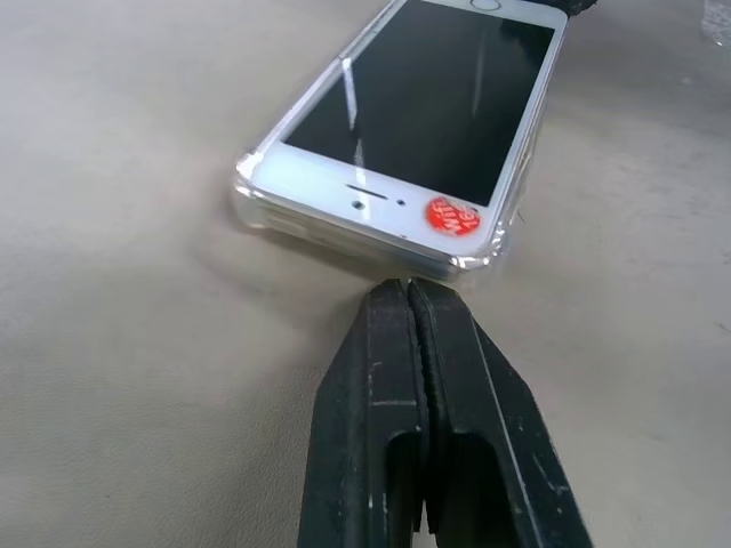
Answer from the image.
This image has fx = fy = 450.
pixel [286, 199] depth value: 99 millimetres.
pixel [91, 526] distance to camera: 75 millimetres.
pixel [81, 292] z-depth: 99 millimetres.
pixel [42, 344] distance from lens: 92 millimetres.
camera-to-pixel [221, 301] distance: 101 millimetres.
spatial distance pixel [221, 301] to pixel [281, 295]: 13 millimetres.
pixel [91, 526] distance from pixel [593, 303]: 110 millimetres.
